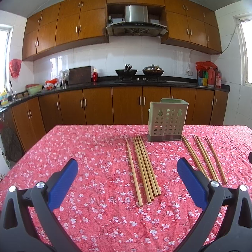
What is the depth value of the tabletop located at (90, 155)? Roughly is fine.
0.4m

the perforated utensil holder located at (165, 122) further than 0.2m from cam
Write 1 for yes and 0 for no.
1

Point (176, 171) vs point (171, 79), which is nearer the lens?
point (176, 171)

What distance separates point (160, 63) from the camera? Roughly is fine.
1.8m

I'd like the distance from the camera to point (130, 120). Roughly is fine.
1.6m

